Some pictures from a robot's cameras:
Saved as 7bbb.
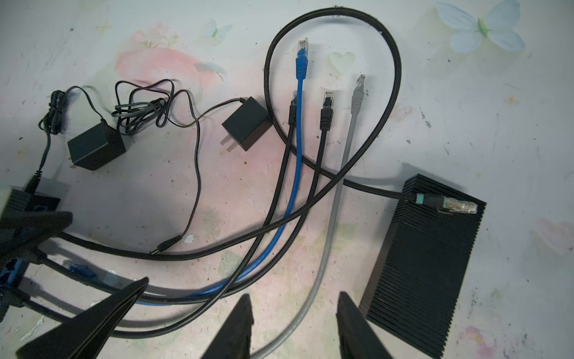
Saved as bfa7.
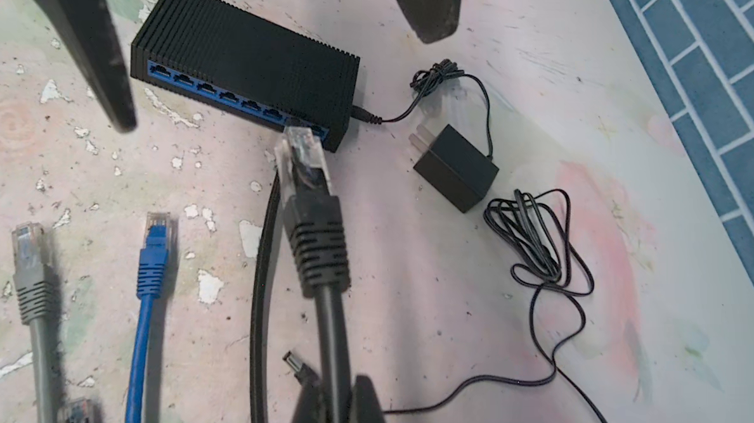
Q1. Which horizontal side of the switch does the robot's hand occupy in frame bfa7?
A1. Right.

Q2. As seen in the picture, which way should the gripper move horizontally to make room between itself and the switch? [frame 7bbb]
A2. Left.

